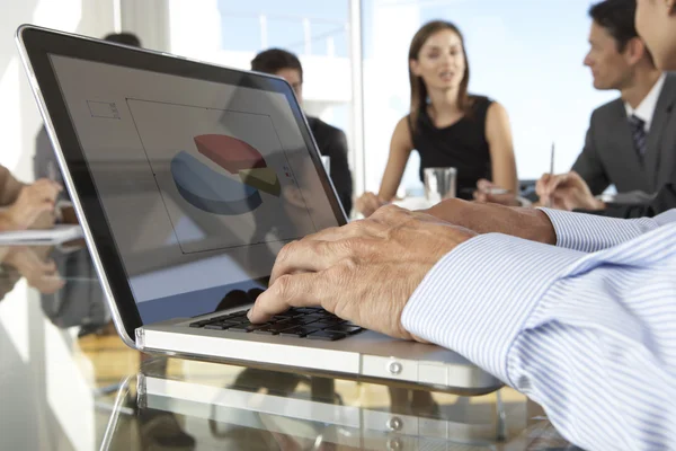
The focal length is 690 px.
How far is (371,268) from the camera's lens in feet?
1.29

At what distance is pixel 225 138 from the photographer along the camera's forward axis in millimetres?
633

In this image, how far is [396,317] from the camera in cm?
37

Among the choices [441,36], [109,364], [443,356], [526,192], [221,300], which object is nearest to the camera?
[443,356]

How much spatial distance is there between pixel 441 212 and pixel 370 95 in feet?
15.4

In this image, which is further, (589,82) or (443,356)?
(589,82)

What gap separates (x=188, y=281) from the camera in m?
0.52

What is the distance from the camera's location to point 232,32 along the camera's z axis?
471 cm

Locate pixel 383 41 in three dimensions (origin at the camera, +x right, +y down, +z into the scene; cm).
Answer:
(35, -141, 524)

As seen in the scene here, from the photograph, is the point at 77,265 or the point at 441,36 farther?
the point at 441,36

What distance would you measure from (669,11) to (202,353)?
202 centimetres

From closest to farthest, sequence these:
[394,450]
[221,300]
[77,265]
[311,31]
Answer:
[394,450] → [221,300] → [77,265] → [311,31]

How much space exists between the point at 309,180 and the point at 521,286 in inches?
16.5

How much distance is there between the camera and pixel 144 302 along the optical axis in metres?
0.47

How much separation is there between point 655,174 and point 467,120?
3.49 ft

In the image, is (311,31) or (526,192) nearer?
(526,192)

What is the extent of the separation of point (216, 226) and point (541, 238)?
0.27 metres

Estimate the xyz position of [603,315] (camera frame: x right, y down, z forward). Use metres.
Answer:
(0.11, 0.04, 0.29)

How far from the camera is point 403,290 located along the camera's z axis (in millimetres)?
365

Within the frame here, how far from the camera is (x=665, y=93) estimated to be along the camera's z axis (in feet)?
8.87

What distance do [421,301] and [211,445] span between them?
0.13m

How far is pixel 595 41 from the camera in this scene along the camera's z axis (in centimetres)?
348

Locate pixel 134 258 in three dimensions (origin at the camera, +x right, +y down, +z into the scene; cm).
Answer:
(-14, 2, 48)
